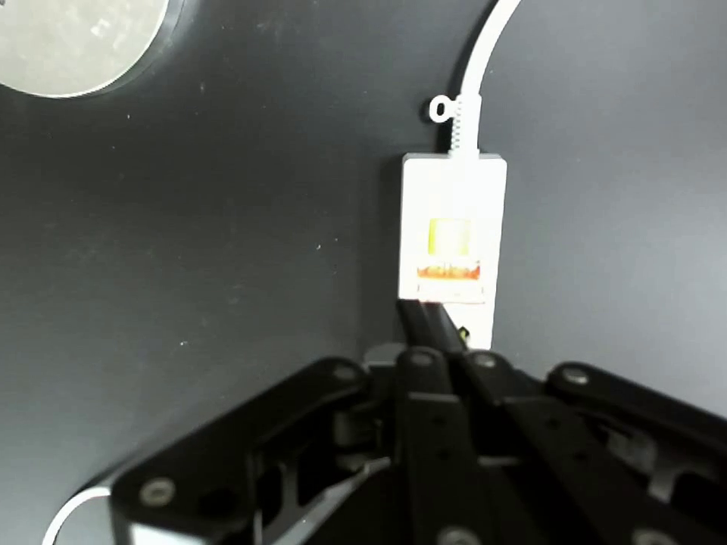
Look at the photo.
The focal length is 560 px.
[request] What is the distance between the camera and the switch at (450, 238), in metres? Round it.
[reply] It's roughly 0.29m from the lens.
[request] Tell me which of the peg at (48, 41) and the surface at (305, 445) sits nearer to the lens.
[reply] The surface at (305, 445), I think.
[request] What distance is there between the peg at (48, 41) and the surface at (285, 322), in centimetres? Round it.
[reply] ~20cm
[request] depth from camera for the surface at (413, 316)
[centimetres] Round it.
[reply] Depth: 16cm.
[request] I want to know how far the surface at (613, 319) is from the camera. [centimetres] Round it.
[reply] 33cm or so.
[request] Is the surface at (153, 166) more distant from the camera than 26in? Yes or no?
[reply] No.
